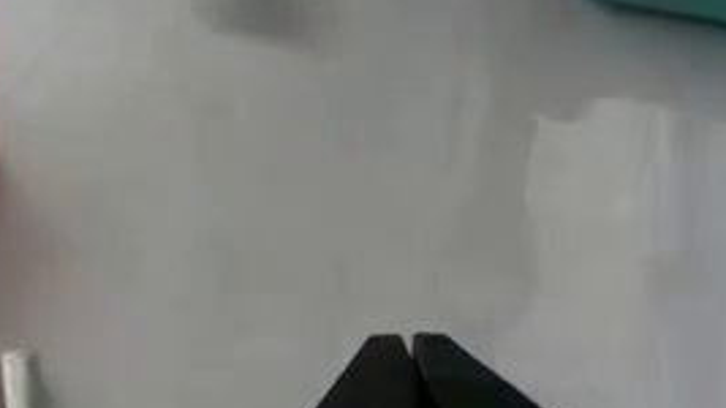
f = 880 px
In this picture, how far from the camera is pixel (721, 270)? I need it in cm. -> 28.8 cm
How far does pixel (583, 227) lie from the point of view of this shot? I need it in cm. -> 30.1 cm
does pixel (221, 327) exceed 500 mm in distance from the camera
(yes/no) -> no
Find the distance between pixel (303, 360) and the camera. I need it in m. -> 0.260 m
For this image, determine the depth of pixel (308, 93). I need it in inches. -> 13.7 in
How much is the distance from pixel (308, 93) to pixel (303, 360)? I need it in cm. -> 12.6 cm
